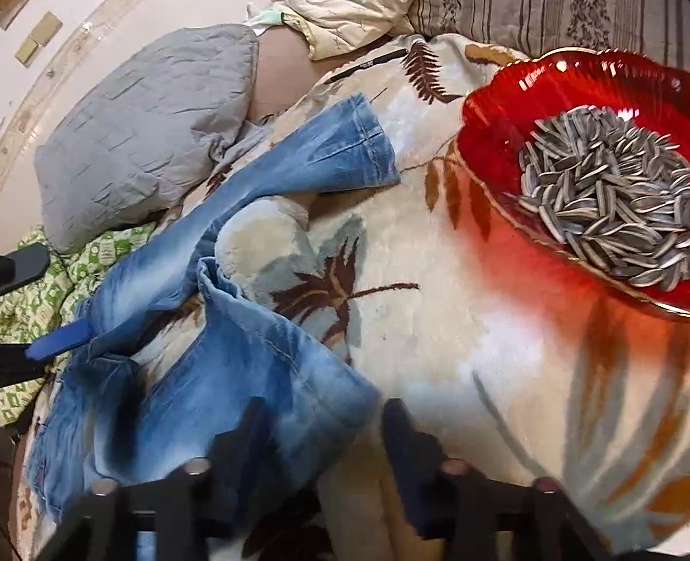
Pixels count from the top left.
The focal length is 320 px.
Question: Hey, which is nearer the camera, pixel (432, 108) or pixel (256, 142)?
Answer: Pixel (432, 108) is closer.

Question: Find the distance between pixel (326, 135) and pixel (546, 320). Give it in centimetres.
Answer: Roughly 21.9 centimeters in a straight line.

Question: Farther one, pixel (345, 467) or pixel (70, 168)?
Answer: Pixel (70, 168) is the more distant one.

